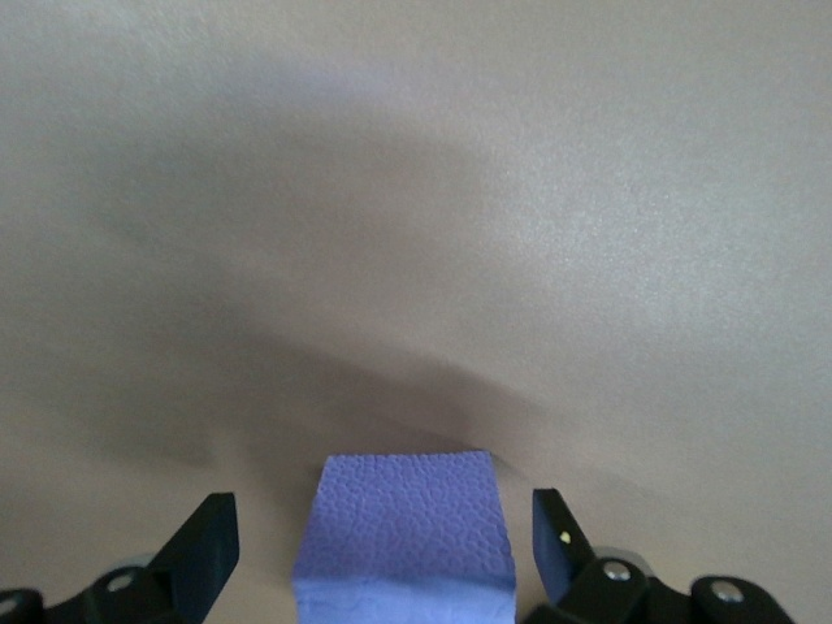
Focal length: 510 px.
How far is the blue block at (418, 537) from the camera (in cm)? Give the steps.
Actual size ≈ 5.8 cm
Opposite edges: (304, 537), (507, 537)
Size in the image = 507 - 304 = 203 px
Distance from the camera = focal length * actual size / size in the image = 510 * 5.8 / 203 = 14.6 cm
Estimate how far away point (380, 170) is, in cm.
15.7
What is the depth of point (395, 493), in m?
0.16
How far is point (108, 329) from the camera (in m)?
0.17
